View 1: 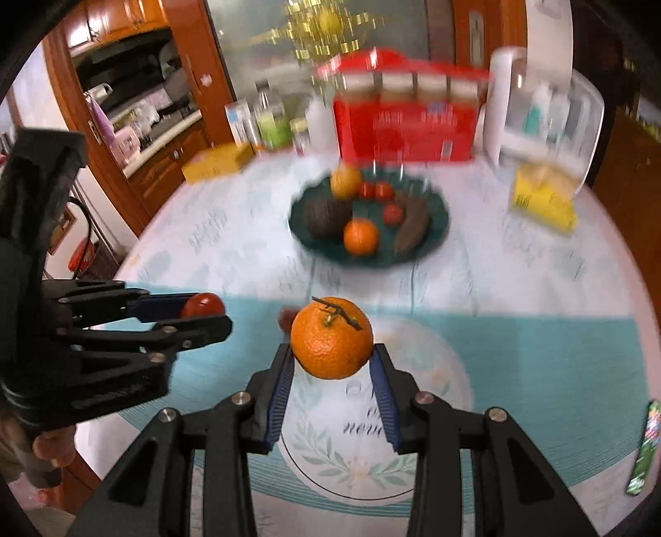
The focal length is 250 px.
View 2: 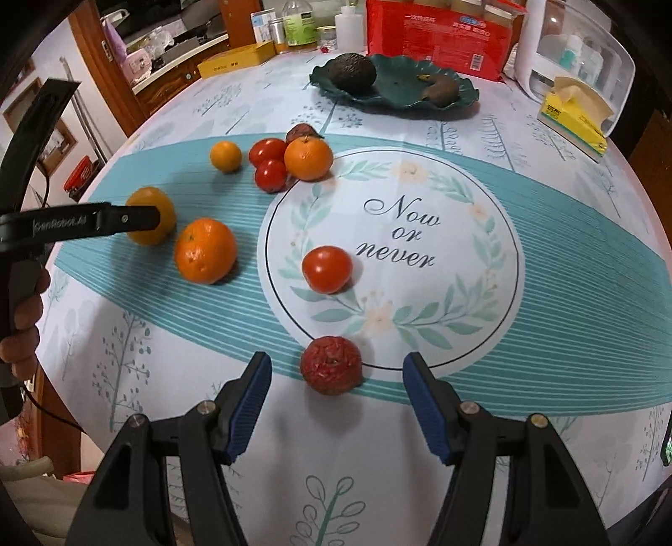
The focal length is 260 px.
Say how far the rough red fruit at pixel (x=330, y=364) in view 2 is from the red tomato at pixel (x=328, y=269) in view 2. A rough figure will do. ~5 cm
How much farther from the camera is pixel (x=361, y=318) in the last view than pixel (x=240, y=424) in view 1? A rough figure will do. 8 cm
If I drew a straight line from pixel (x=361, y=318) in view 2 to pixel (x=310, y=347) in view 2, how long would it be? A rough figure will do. ~4 cm
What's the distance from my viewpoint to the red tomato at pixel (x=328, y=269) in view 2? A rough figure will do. ~14 cm
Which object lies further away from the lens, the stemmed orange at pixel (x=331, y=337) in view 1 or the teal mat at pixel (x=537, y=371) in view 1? the teal mat
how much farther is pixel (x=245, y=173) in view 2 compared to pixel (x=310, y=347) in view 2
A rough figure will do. ~9 cm
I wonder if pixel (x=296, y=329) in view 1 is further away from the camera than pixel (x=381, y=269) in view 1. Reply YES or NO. NO
